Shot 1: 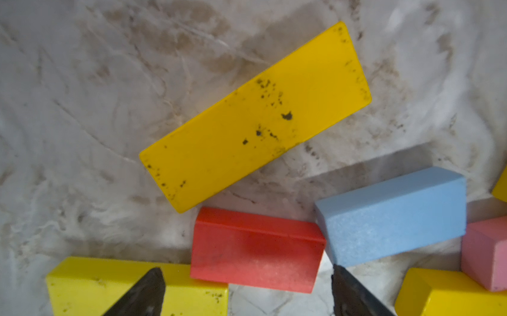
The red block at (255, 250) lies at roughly 94mm from the camera.
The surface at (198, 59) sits 88mm from the camera.
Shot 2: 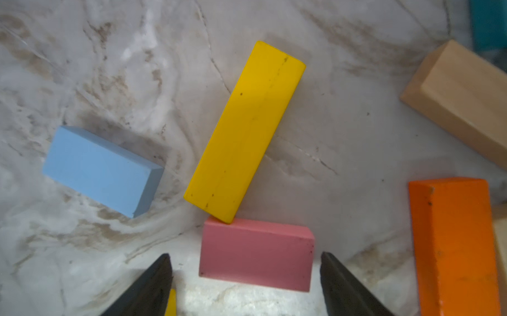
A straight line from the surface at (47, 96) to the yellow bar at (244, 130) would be 133mm long.
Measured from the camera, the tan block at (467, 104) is 97mm away.
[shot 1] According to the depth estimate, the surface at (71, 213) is 102mm from the camera.
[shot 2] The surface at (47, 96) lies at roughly 116mm from the camera.
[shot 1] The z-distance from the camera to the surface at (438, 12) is 88mm.
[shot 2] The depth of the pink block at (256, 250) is 99mm.
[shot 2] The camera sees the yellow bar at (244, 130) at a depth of 99mm.
